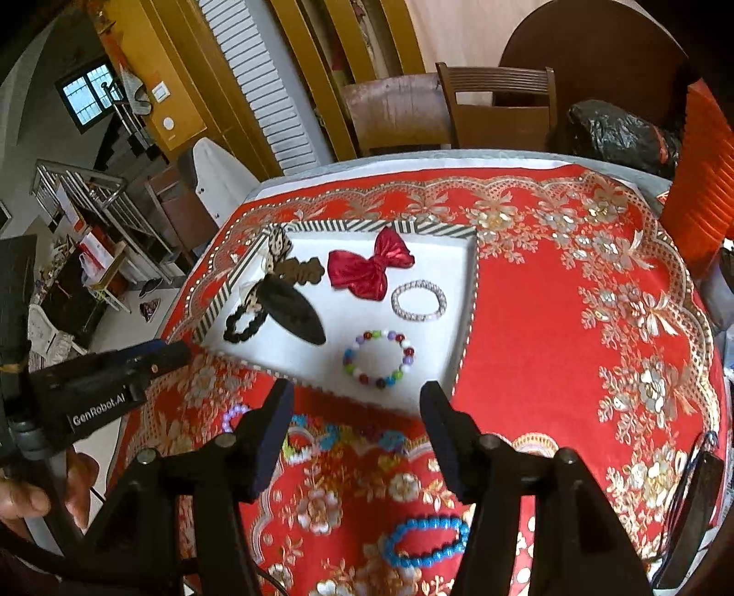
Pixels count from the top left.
Find the difference in distance from the camera, the red bow at (x=369, y=268) versus point (x=459, y=402).
A) 0.050 metres
B) 0.097 metres
Answer: B) 0.097 metres
What's the range from the camera to point (x=581, y=413)?
A) 0.113 metres
B) 0.186 metres
Answer: B) 0.186 metres
which of point (x=404, y=122) and point (x=236, y=259) does the camera see from farther away
A) point (x=236, y=259)
B) point (x=404, y=122)
Answer: B) point (x=404, y=122)
Report the point-to-point distance between the red bow at (x=369, y=268) and point (x=404, y=122).
A) 0.784 metres
B) 0.392 metres
C) 1.565 metres
Answer: A) 0.784 metres
Checking: how far is point (x=402, y=353) from my camera right now?
A) 0.278 metres
B) 0.604 metres
Answer: A) 0.278 metres
